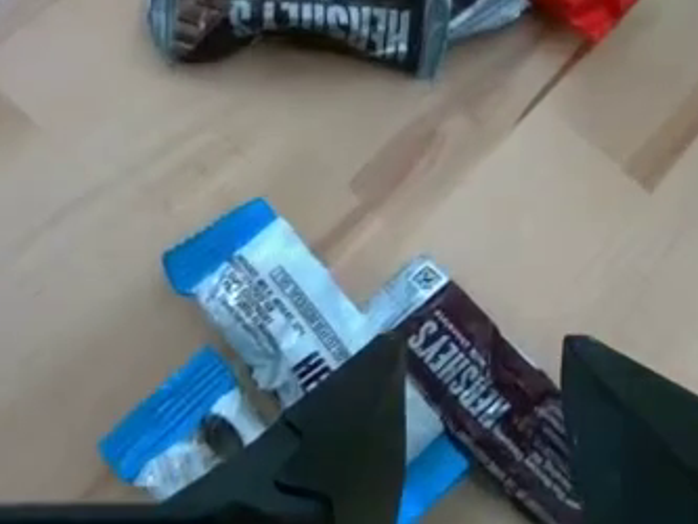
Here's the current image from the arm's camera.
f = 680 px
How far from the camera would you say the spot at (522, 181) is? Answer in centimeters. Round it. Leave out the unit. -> 20
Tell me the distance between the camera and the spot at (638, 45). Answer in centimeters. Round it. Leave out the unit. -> 21
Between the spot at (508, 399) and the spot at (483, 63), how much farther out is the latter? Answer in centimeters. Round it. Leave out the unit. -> 4
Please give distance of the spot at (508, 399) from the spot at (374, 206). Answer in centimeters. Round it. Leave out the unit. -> 6
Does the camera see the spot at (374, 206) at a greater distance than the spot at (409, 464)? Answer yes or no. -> yes
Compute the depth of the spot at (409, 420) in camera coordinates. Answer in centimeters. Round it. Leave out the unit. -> 17
